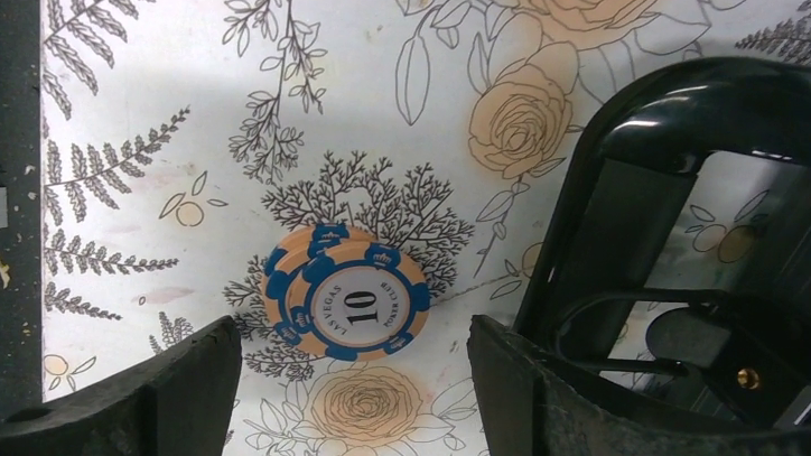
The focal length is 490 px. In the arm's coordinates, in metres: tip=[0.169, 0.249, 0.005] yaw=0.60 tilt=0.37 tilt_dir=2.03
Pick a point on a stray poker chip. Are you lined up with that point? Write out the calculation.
Stray poker chip: at (360, 295)
Going straight down, the gripper lands at: (353, 323)
Offset right in the image ≈ 0.002 m
Offset up in the image ≈ 0.015 m
Image right, in the arm's axes = (cos(yaw), sin(yaw)) = (cos(0.60), sin(0.60)) = (0.825, 0.565)
Image up, in the arm's axes = (-sin(yaw), cos(yaw)) = (-0.565, 0.825)
Move = offset right × image right + offset up × image up = 0.002 × (0.825, 0.565) + 0.015 × (-0.565, 0.825) = (-0.007, 0.014) m
Goal = tip + move = (0.169, 0.249) + (-0.007, 0.014) = (0.162, 0.263) m
Length of the move = √((-0.007)² + 0.014²) = 0.016 m
Lined up (within 0.02 m)? 0.016 < 0.02, so yes
